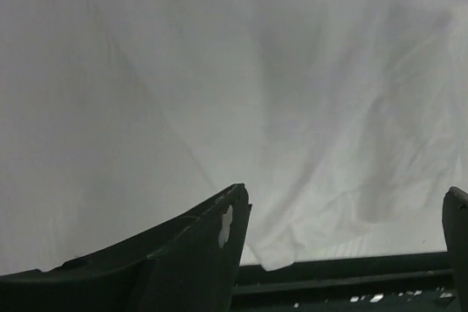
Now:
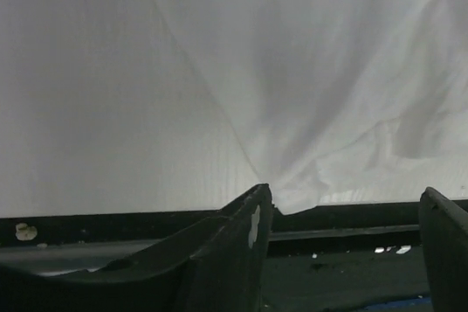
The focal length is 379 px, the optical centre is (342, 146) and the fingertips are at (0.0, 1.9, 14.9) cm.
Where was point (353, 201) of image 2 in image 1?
[327, 257]
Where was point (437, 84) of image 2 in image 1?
[385, 163]
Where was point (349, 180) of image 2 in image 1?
[322, 240]
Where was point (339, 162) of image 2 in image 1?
[311, 225]
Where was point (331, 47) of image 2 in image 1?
[299, 139]
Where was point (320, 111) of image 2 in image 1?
[293, 186]
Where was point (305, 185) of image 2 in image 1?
[283, 245]
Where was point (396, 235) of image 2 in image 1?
[371, 285]
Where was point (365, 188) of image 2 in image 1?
[336, 246]
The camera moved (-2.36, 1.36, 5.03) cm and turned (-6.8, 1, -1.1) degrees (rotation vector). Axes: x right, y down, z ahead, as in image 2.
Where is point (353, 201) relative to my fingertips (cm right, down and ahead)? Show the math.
Match in image 1: (327, 257)
Lens distortion: small
With the camera's turn undone = (327, 257) rotated by (6.8, -1, 1.1) degrees = (319, 209)
Shift in x = 319 - 353 = -34 px
Pixels from centre = 319 - 342 = -23 px
Depth = (focal length × move right - pixels from centre × move ahead) / shift = (379 × (-2.36) - (-23) × 5.03) / (-34) = (-894.44 - (-115.69)) / (-34) = -778.75 / (-34) = 22.9 cm
Right of the camera = (x - centre x) × depth / focal length = (353 - 342) × 22.9 / 379 = 0.7 cm
Down from the camera = (y - centre y) × depth / focal length = (201 - 146) × 22.9 / 379 = 3.3 cm
Offset = (right, down, depth) - fingertips = (0.7, 3.3, 22.9) - (0.0, 1.9, 14.9) = (0.7, 1.4, 8.0) cm
Would the fingertips close on that exact spot? no
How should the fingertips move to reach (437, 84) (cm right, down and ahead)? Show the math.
Match in image 1: (385, 163)
Lens distortion: small
With the camera's turn undone = (385, 163) rotated by (6.8, -1, 1.1) degrees = (378, 119)
Shift in x = 378 - 437 = -59 px
Pixels from centre = 378 - 342 = 36 px
Depth = (focal length × move right - pixels from centre × move ahead) / shift = (379 × (-2.36) - 36 × 5.03) / (-59) = (-894.44 - 181.08) / (-59) = -1075.52 / (-59) = 18.2 cm
Right of the camera = (x - centre x) × depth / focal length = (437 - 342) × 18.2 / 379 = 4.6 cm
Down from the camera = (y - centre y) × depth / focal length = (84 - 146) × 18.2 / 379 = -3.0 cm
Offset = (right, down, depth) - fingertips = (4.6, -3.0, 18.2) - (0.0, 1.9, 14.9) = (4.6, -4.9, 3.3) cm
Would the fingertips close on that exact spot? no
